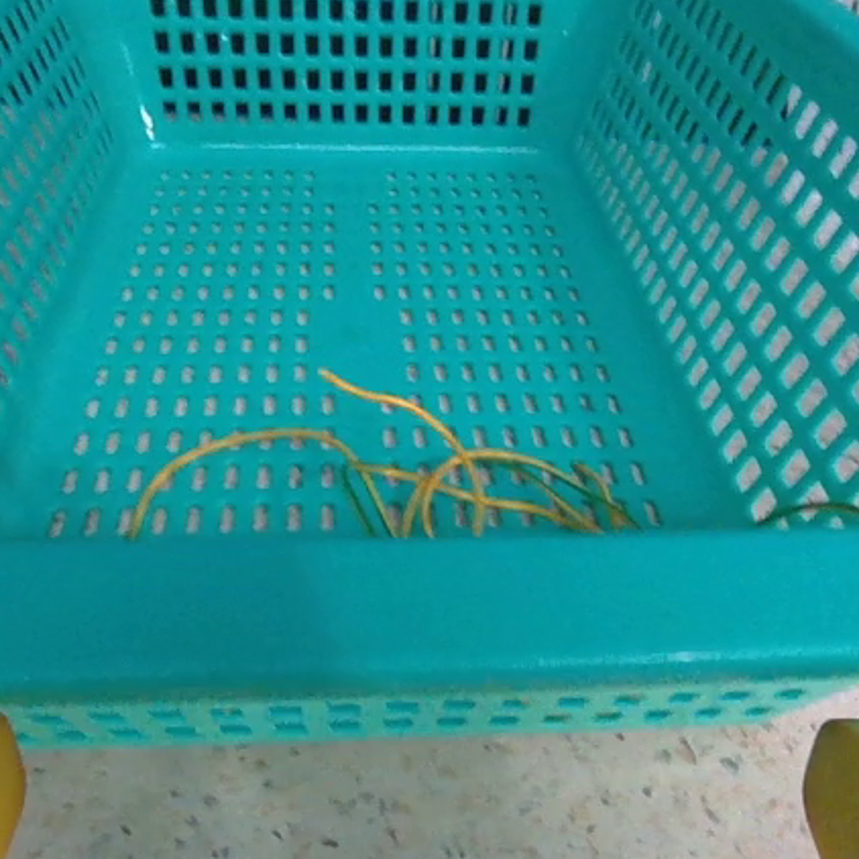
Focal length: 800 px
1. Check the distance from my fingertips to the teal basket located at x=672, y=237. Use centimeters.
22
